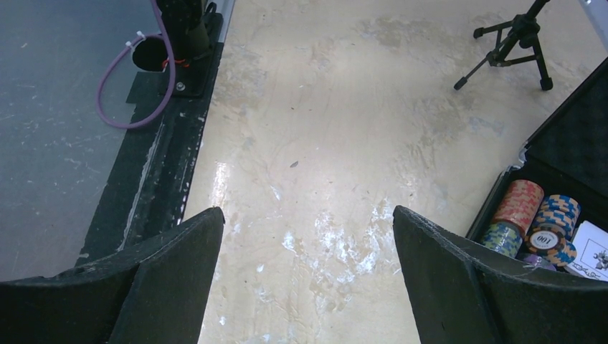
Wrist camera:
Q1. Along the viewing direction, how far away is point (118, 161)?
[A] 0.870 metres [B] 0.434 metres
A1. B

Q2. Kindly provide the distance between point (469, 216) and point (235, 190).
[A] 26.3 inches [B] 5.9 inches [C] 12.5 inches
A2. C

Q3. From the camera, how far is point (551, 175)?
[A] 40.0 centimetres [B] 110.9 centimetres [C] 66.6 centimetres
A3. A

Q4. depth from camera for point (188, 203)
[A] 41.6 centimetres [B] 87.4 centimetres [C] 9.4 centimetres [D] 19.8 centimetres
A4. A

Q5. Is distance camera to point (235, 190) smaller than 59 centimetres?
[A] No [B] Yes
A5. B

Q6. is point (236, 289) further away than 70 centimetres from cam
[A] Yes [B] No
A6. B

